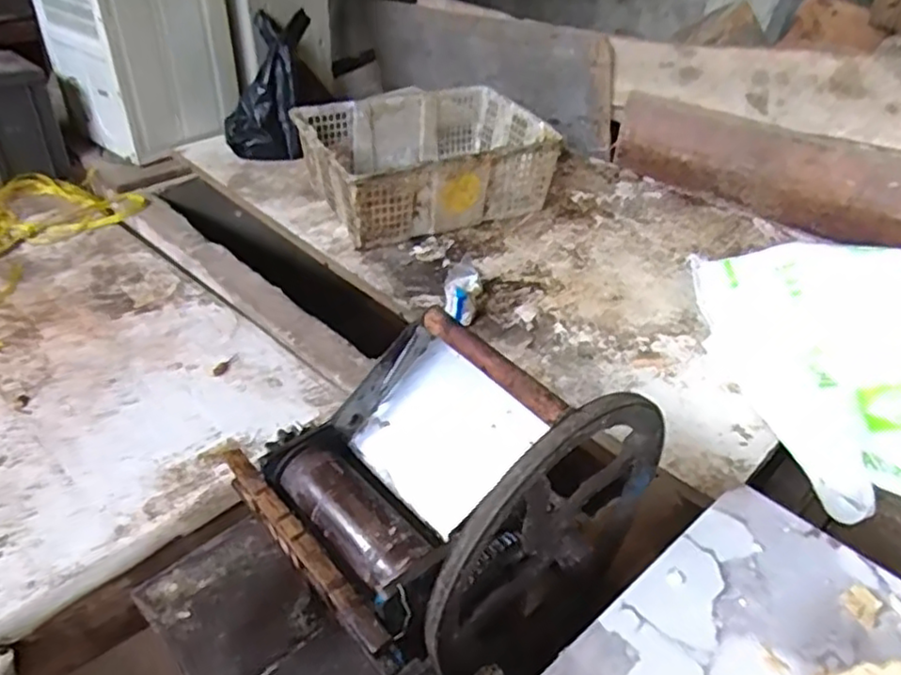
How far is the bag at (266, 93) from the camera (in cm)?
155.6
